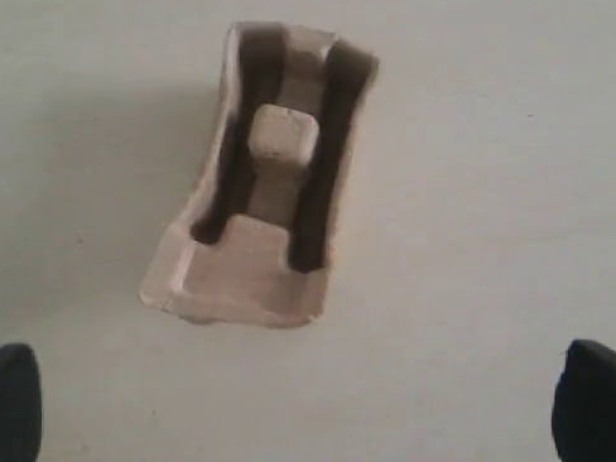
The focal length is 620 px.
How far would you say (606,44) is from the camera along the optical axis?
290mm

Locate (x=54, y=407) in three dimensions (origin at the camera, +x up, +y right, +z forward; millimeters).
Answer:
(-79, -113, 280)

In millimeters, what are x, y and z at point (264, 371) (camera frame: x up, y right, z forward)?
(-62, -19, 276)

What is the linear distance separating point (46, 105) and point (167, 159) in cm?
6.7

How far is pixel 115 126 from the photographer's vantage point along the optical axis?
0.984 ft

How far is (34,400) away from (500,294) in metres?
0.207

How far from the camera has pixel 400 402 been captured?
0.884 ft

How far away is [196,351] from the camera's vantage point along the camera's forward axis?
0.918ft

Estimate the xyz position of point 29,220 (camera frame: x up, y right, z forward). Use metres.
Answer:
(0.005, -0.132, 0.295)

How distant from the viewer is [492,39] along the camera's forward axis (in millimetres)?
294

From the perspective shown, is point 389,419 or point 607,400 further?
point 389,419

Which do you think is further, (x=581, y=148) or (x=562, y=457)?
(x=581, y=148)

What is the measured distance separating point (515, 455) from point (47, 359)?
20.8 centimetres

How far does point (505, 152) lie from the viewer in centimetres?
28.5

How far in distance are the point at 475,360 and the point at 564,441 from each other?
15.4 centimetres

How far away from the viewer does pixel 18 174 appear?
0.299m

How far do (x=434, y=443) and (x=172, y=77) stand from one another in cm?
20.6

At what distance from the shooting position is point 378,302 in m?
0.277

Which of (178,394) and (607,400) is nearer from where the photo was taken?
(607,400)

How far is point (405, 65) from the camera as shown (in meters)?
0.295

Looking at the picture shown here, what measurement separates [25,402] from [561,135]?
0.250m
